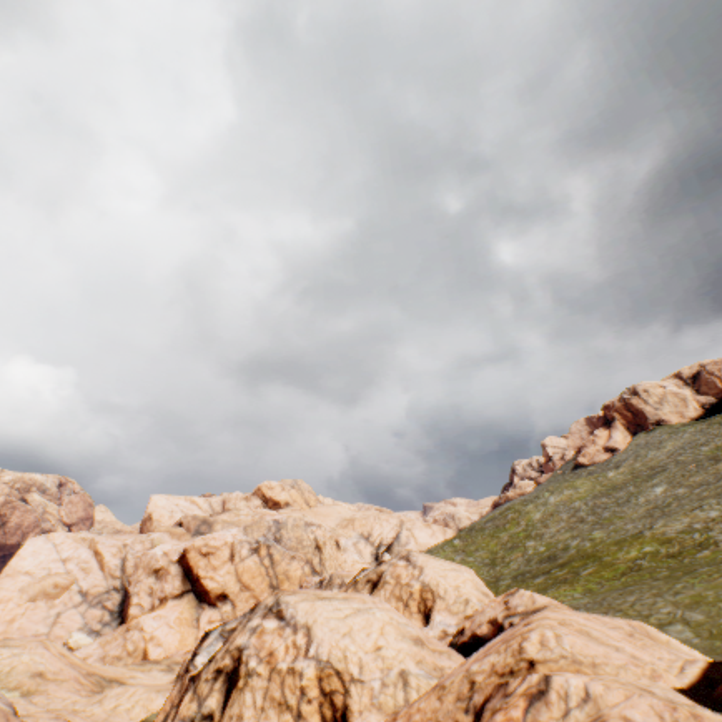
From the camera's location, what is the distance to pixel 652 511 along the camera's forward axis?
6481 cm

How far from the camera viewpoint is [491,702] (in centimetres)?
1256

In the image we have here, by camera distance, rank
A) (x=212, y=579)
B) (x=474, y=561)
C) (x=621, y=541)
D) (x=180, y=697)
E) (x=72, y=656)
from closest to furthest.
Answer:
1. (x=180, y=697)
2. (x=72, y=656)
3. (x=621, y=541)
4. (x=212, y=579)
5. (x=474, y=561)

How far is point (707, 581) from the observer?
28672 millimetres

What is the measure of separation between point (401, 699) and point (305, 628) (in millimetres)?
4618

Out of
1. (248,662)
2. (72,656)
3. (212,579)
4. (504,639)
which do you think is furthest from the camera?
(212,579)

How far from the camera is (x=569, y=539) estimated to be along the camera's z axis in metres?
67.8

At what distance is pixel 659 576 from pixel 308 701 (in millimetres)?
29934

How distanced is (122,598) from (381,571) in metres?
54.3

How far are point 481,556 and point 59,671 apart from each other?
2146 inches

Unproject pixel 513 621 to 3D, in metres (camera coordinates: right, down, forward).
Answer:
(5.71, 9.99, 20.45)

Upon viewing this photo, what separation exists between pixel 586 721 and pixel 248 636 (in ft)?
44.6

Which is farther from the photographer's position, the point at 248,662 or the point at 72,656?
the point at 72,656

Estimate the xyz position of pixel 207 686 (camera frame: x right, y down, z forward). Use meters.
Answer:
(-5.80, 12.22, 19.49)

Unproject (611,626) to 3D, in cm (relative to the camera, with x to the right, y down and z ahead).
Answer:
(860, 929, 1881)

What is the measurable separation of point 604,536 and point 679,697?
180 feet

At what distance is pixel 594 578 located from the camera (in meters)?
43.4

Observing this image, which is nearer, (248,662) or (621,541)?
(248,662)

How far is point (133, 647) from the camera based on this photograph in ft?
194

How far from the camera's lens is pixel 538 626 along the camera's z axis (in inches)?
610

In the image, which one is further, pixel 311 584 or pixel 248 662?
pixel 311 584

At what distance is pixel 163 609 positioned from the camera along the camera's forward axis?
65.2 meters

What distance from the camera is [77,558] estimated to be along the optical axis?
75.4 metres
